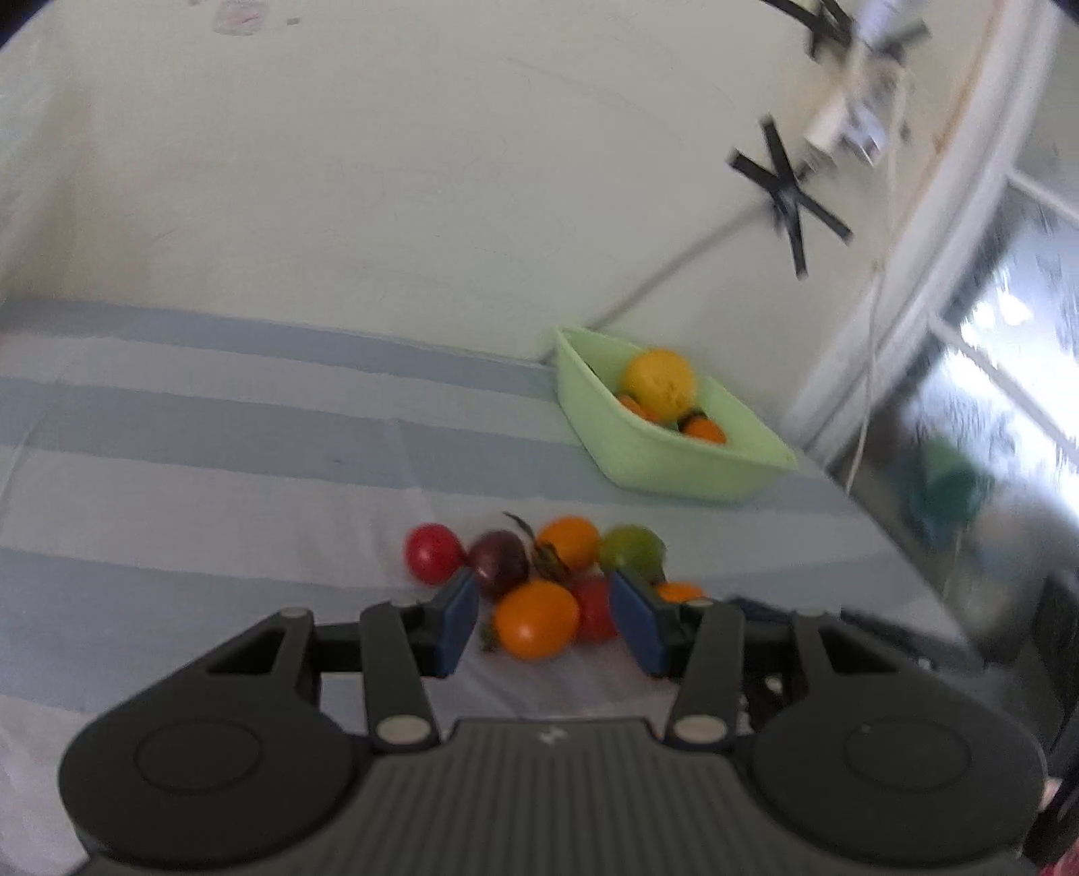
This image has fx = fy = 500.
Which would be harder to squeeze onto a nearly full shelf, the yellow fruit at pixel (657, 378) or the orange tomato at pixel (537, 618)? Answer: the yellow fruit
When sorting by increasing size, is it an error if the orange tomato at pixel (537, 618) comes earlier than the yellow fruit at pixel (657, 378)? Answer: no
